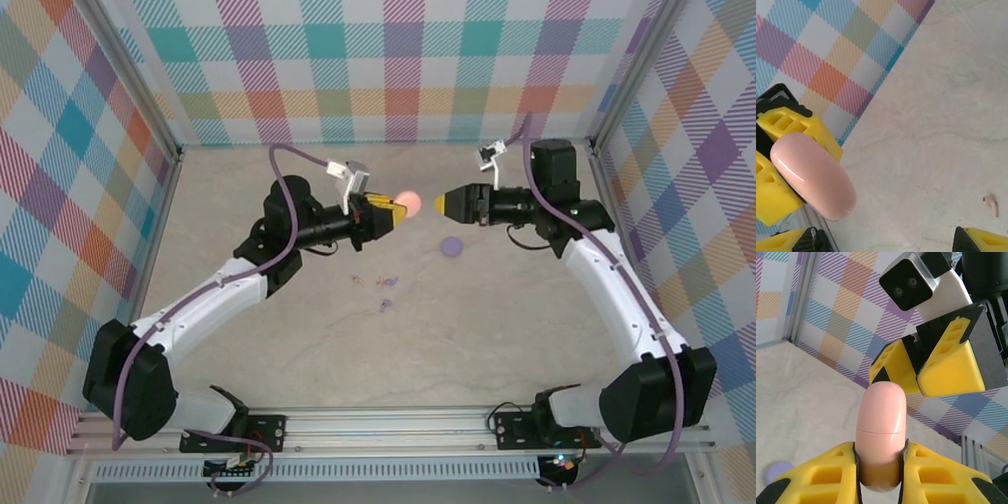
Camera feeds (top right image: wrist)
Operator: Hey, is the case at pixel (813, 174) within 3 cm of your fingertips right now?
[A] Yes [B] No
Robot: B
